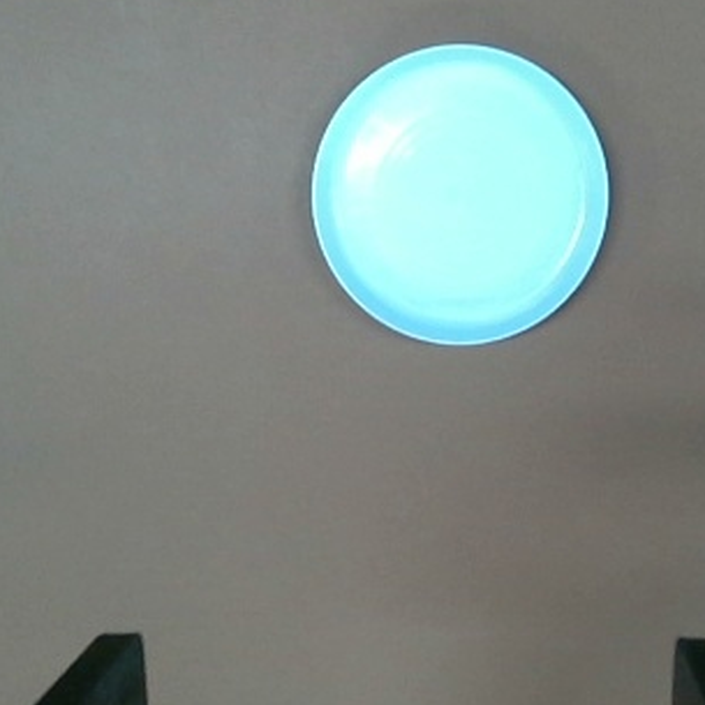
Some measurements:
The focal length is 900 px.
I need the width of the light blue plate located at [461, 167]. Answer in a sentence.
The breadth of the light blue plate located at [461, 167] is about 18.4cm.
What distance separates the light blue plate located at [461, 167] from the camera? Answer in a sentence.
The light blue plate located at [461, 167] has a depth from the camera of 56.5cm.
